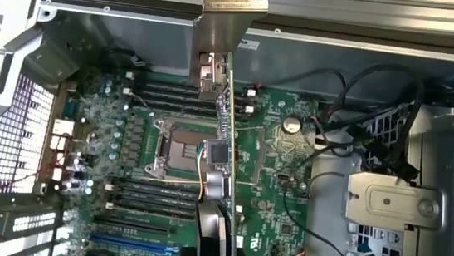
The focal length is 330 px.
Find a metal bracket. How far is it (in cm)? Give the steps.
Position in the image: (384, 202)
Endpoints: (348, 196), (442, 210)
Apparent span = √((442 - 348)² + (210 - 196)²) = 95 px
True span ≈ 8.1 cm
Distance from the camera = focal length × true span / apparent span = 330 × 8.1 / 95 = 28.1 cm
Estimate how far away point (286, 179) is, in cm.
37.0
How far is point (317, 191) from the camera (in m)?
0.387
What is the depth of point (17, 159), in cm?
31.8
